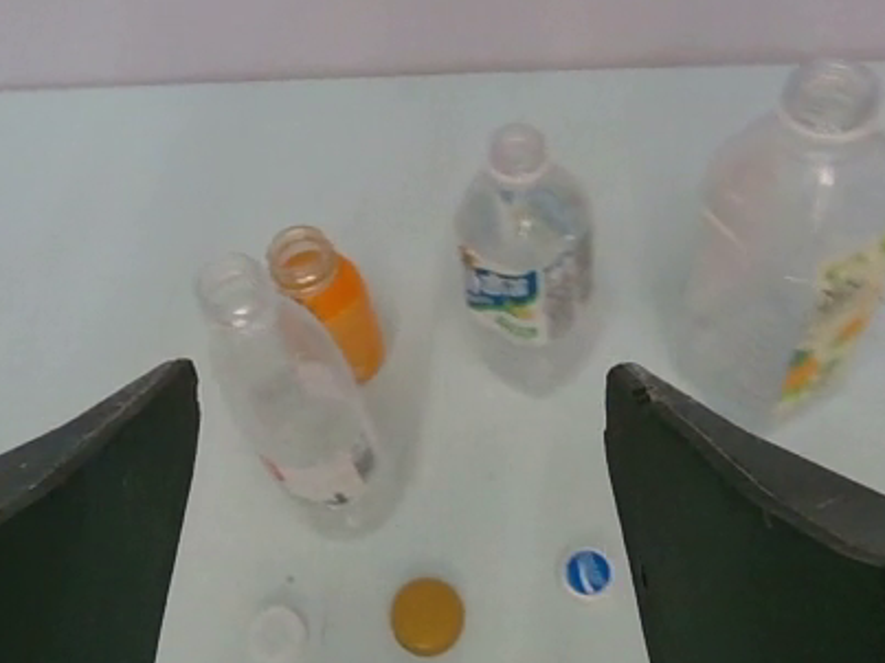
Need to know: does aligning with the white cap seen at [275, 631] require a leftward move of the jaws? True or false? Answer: True.
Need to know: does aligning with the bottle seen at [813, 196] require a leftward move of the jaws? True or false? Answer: False.
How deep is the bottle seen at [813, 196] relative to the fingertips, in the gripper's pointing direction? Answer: ~18.7 centimeters.
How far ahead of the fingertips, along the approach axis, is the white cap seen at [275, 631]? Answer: ~7.0 centimeters.
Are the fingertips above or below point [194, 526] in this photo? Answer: Above.
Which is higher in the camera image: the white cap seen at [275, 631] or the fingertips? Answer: The fingertips.
